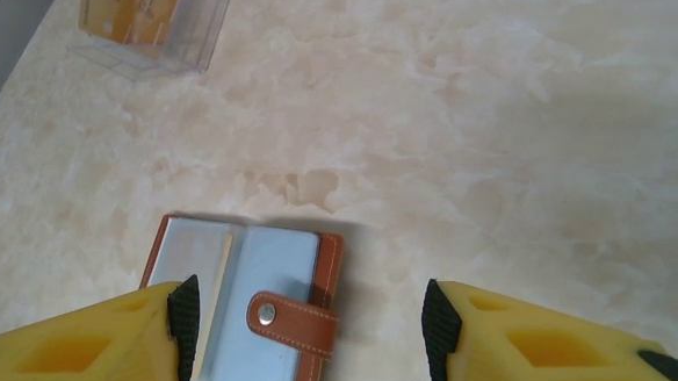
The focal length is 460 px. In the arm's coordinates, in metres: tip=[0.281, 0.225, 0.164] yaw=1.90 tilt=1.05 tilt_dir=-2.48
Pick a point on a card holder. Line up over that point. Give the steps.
Card holder: pixel (266, 278)
Spot straight below the gripper: (475, 349)
Offset right in the image ~ -0.105 m
Offset up in the image ~ 0.041 m
Image right, in the arm's axes = (cos(yaw), sin(yaw)) = (cos(1.90), sin(1.90)) = (-0.323, 0.946)
Image up, in the arm's axes = (-sin(yaw), cos(yaw)) = (-0.946, -0.323)
Move = offset right * image right + offset up * image up = -0.105 * (-0.323, 0.946) + 0.041 * (-0.946, -0.323) = (-0.005, -0.113) m
Target = tip + move = (0.281, 0.225) + (-0.005, -0.113) = (0.276, 0.112) m
Distance to move = sqrt((-0.005)**2 + (-0.113)**2) = 0.113 m
Lined up to begin with (within 0.02 m)? 0.113 >= 0.02, so no
